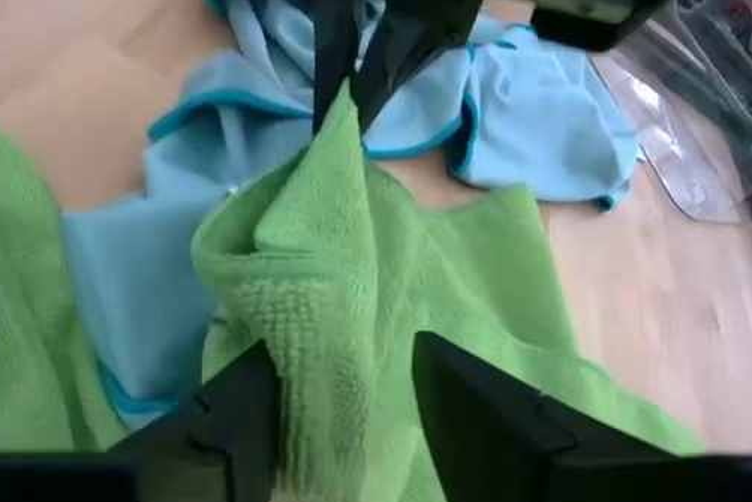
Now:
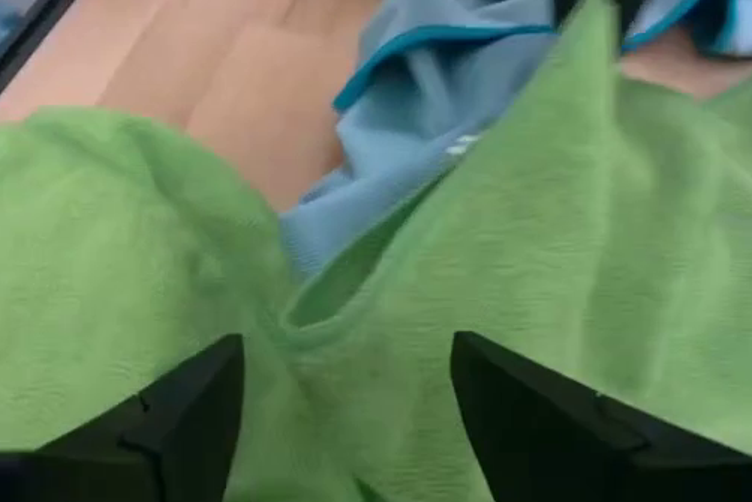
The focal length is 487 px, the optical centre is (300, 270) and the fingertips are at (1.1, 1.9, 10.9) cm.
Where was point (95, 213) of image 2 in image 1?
out of view
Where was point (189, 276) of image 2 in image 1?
out of view
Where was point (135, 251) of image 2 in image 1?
out of view
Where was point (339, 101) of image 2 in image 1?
[153, 129]
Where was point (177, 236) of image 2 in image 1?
out of view
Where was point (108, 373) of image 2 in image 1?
out of view
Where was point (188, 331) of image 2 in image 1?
out of view
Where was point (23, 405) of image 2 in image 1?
out of view
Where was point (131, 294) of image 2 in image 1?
out of view
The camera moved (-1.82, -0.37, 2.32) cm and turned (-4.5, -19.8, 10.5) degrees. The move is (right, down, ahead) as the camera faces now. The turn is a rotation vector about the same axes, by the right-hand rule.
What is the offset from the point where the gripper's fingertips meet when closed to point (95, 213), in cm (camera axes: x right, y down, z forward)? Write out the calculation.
Match in image 1: out of view, so can't triangulate
Estimated depth ≈ 16.5 cm
Right of the camera = (x - centre x) * depth / focal length = (95 - 300) * 16.5 / 487 = -6.9 cm
Down from the camera = (y - centre y) * depth / focal length = (213 - 270) * 16.5 / 487 = -1.9 cm
Offset = (right, down, depth) - fingertips = (-6.9, -1.9, 16.5) - (1.1, 1.9, 10.9) = (-8.0, -3.8, 5.6) cm
Would the fingertips close on that exact spot? no
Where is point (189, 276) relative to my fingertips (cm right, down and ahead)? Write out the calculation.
Match in image 1: out of view, so can't triangulate
Estimated depth ≈ 16.3 cm
Right of the camera = (x - centre x) * depth / focal length = (189 - 300) * 16.3 / 487 = -3.7 cm
Down from the camera = (y - centre y) * depth / focal length = (276 - 270) * 16.3 / 487 = 0.2 cm
Offset = (right, down, depth) - fingertips = (-3.7, 0.2, 16.3) - (1.1, 1.9, 10.9) = (-4.8, -1.7, 5.4) cm
Would the fingertips close on that exact spot? no
